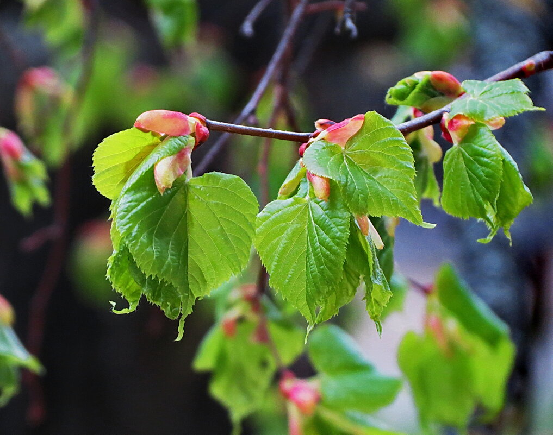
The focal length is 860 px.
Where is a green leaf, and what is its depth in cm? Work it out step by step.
Pixel: (188, 228)
Edges: (116, 215), (252, 239)
Apparent span = √((252 - 116)² + (239 - 215)²) = 138 px
Real span ≈ 3.5 cm
Depth = focal length × real span / apparent span = 860 × 3.5 / 138 = 21.8 cm
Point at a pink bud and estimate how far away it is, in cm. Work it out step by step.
Pixel: (171, 168)
Edges: (156, 186), (192, 146)
Apparent span = √((192 - 156)² + (186 - 146)²) = 54 px
Real span ≈ 1.3 cm
Depth = focal length × real span / apparent span = 860 × 1.3 / 54 = 20.7 cm
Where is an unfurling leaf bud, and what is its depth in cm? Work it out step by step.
Pixel: (173, 124)
Edges: (136, 119), (208, 130)
Apparent span = √((208 - 136)² + (130 - 119)²) = 73 px
Real span ≈ 1.8 cm
Depth = focal length × real span / apparent span = 860 × 1.8 / 73 = 21.2 cm
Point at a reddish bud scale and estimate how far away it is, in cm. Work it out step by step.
Pixel: (446, 84)
Edges: (430, 73), (462, 94)
Apparent span = √((462 - 430)² + (94 - 73)²) = 38 px
Real span ≈ 1.1 cm
Depth = focal length × real span / apparent span = 860 × 1.1 / 38 = 24.9 cm
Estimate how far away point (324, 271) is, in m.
0.21
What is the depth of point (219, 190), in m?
0.22
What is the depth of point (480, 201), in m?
0.23
